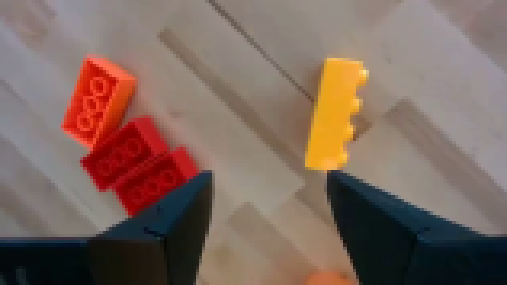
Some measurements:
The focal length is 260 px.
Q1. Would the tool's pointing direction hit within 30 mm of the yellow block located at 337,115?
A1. No.

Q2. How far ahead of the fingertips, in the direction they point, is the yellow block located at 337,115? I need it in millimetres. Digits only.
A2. 44

